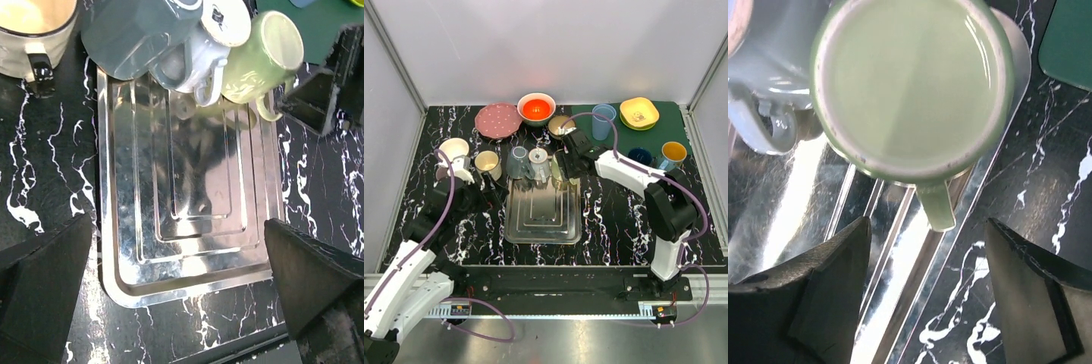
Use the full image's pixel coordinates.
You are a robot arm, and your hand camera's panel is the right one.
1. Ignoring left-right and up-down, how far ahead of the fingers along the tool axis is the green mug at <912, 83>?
about 1.8 cm
